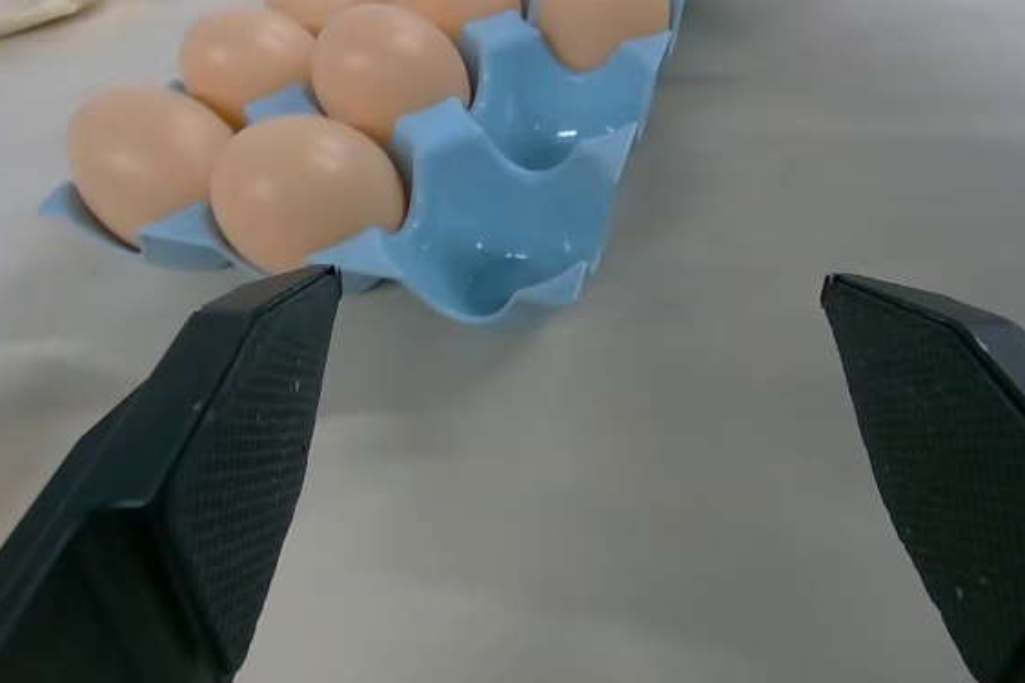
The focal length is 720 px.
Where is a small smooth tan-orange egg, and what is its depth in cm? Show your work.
Location: (146, 144)
Endpoints: (81, 195), (207, 108)
Size in the image = √((207 - 81)² + (195 - 108)²) = 153 px
True size ≈ 3.8 cm
Distance = focal length · true size / size in the image = 720 · 3.8 / 153 = 17.9 cm
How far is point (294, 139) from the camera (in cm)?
16.2
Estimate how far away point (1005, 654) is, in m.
0.066
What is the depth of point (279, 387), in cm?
8.0
